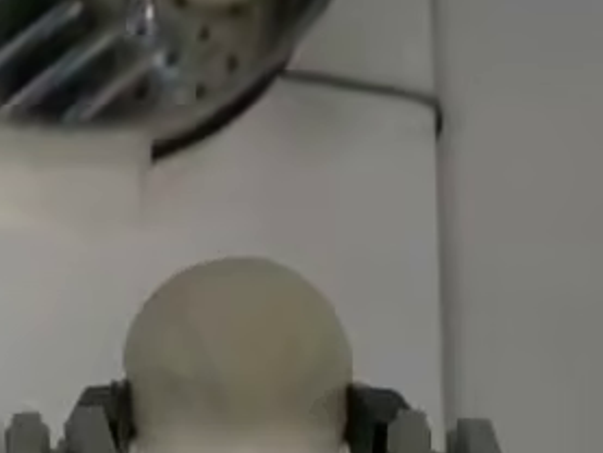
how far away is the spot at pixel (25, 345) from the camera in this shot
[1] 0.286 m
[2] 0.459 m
[2]
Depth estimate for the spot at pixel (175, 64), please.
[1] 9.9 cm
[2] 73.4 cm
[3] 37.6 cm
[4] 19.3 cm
[3]
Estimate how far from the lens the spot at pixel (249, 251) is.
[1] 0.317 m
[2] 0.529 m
[2]
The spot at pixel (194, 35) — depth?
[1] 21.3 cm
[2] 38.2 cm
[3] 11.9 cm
[2]
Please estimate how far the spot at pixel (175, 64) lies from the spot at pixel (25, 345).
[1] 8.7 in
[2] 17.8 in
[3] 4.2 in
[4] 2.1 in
[1]
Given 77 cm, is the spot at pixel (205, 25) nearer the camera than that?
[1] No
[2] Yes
[2]
